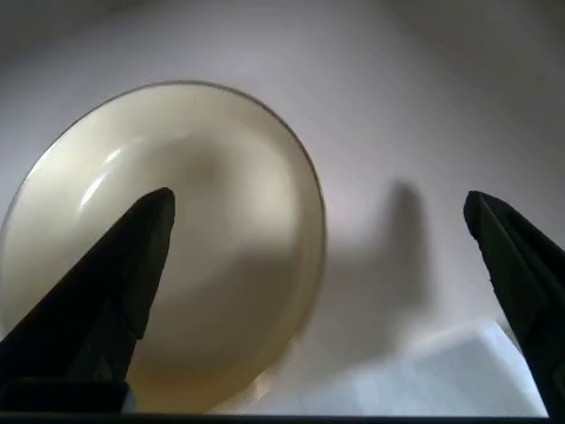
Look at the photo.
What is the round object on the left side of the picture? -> It is a shiny cream-coloured bowl or dish with a thin dark rim.
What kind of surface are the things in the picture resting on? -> A plain, pale greyish surface
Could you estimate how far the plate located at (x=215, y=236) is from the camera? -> 0.180 m
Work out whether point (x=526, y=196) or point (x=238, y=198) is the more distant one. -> point (x=238, y=198)
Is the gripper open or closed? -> Open
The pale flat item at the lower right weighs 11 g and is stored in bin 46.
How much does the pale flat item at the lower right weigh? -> 11 g
